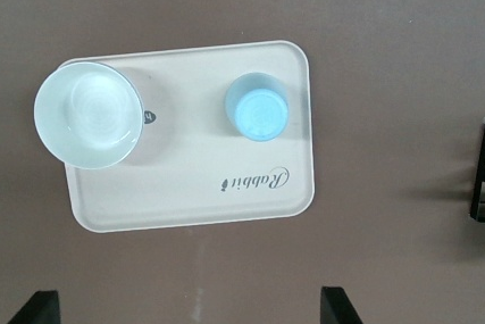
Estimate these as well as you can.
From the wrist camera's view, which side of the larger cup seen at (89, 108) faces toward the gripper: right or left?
Right.
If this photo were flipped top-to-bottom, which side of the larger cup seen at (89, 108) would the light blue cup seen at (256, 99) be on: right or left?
Right.
